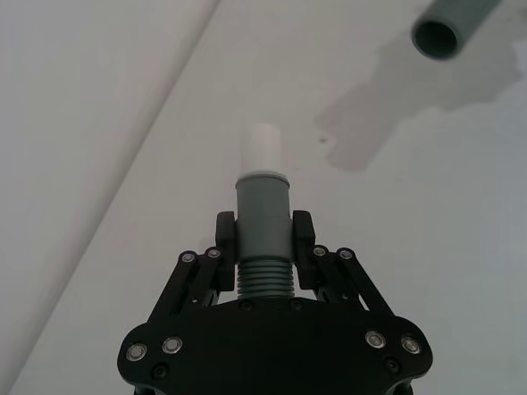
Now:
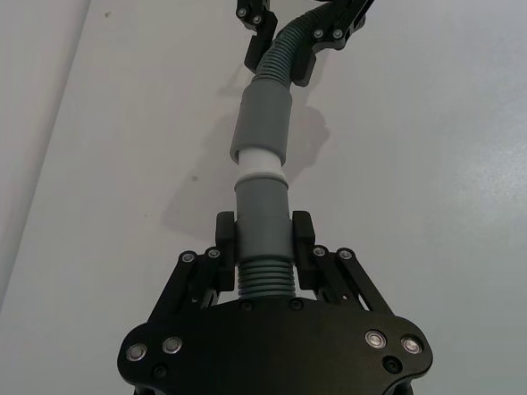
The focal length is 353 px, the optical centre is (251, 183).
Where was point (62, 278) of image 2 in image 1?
[179, 195]
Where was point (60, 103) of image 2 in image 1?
[207, 30]
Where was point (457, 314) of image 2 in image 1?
out of view
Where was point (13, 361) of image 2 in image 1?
[124, 256]
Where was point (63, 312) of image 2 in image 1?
[174, 227]
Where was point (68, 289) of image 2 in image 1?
[182, 208]
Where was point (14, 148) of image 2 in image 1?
[158, 64]
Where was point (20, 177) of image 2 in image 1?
[158, 92]
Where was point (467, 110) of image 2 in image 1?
out of view
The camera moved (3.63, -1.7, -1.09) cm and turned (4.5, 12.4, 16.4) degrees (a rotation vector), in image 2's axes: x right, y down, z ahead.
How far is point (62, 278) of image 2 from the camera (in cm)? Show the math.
In image 1: (179, 195)
Lens distortion: small
Without the rotation = (179, 195) rotated by (-4.5, -12.4, -16.4) degrees = (106, 257)
Shift in x = 106 − 62 = 44 px
Pixels from centre = 106 − 251 = -145 px
Depth = (focal length × move right − pixels from centre × move ahead) ÷ shift = (353 × 3.63 − (-145) × (-1.09)) ÷ 44 = (1281.39 − 158.05) ÷ 44 = 1123.34 ÷ 44 = 25.5 cm
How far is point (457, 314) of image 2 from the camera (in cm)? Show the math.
In image 1: out of view, so can't triangulate
Depth by eye ≈ 19.7 cm
